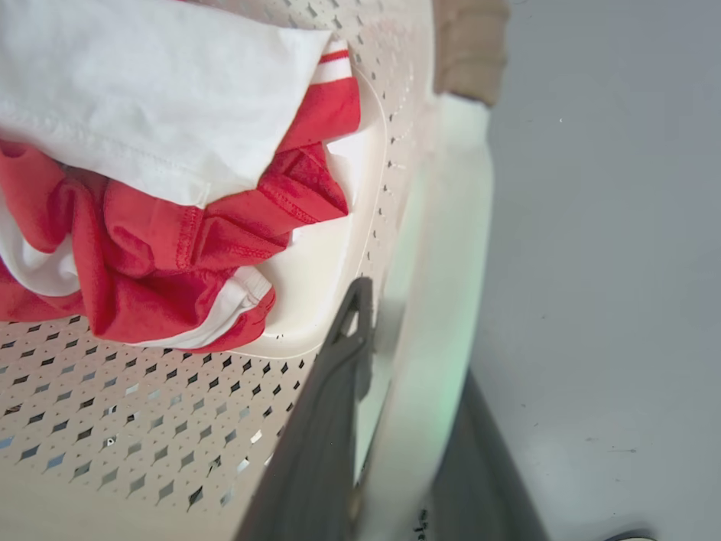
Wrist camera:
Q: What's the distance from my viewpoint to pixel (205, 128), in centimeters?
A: 17.5 centimeters
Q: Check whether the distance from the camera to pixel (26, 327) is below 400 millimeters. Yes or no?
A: Yes
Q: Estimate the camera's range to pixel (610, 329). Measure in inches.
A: 17.5 inches
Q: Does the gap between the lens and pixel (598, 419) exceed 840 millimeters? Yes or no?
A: No
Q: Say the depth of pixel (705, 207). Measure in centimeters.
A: 39.7 centimeters
